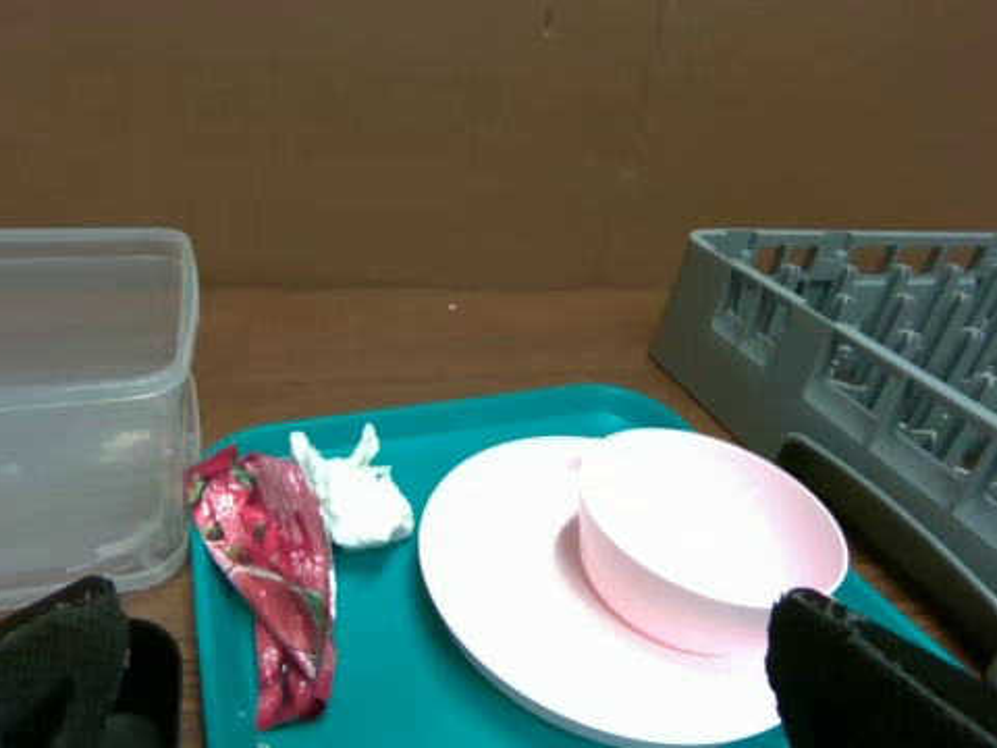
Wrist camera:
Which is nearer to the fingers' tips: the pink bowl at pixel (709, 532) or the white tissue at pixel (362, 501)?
white tissue
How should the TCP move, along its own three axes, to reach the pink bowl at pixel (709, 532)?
right 136 mm; down 158 mm; forward 211 mm
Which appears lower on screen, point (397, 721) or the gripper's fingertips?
point (397, 721)
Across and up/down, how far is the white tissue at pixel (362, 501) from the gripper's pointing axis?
left 42 mm; down 124 mm
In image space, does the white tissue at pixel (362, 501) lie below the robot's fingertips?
no
